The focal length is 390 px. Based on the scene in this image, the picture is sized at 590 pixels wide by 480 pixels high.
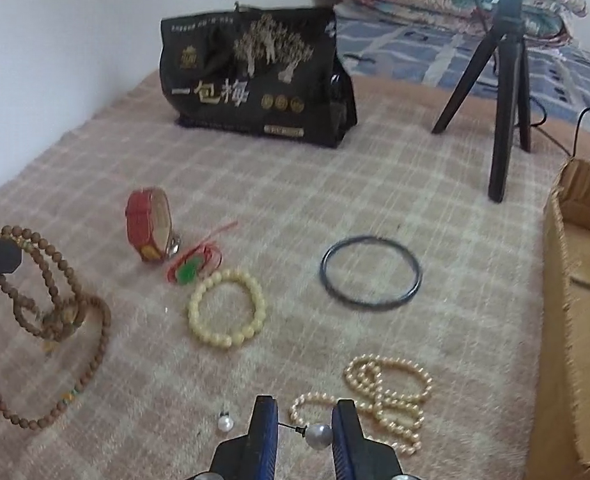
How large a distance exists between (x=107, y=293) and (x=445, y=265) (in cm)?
25.6

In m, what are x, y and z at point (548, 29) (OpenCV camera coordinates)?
(0.682, -0.621, 0.810)

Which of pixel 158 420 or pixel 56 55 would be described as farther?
pixel 56 55

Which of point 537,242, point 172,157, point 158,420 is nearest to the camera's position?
point 158,420

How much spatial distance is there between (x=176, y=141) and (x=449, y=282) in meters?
0.352

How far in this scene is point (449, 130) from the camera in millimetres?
434

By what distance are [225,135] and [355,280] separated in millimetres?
271

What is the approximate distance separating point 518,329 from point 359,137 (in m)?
0.272

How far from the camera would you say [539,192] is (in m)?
0.338

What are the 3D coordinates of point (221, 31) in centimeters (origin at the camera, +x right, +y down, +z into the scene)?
(-8.1, -23.8, 39.5)

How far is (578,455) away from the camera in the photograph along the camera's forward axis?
0.106 m

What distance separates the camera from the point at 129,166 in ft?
1.390

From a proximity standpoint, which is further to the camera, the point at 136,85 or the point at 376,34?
the point at 376,34

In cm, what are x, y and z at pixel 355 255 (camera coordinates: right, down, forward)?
(4.4, 1.1, 28.5)

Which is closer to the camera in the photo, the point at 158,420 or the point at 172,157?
the point at 158,420

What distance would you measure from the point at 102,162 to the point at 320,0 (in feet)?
3.297

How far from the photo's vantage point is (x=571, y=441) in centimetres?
11.2

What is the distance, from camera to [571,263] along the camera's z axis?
0.255 m

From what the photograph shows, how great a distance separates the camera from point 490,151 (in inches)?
15.67

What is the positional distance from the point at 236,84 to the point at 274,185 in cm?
15.4

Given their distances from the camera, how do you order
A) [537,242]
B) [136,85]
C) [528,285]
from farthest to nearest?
[136,85]
[537,242]
[528,285]

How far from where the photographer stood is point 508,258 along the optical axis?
0.271 m

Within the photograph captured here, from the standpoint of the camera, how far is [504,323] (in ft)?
0.748
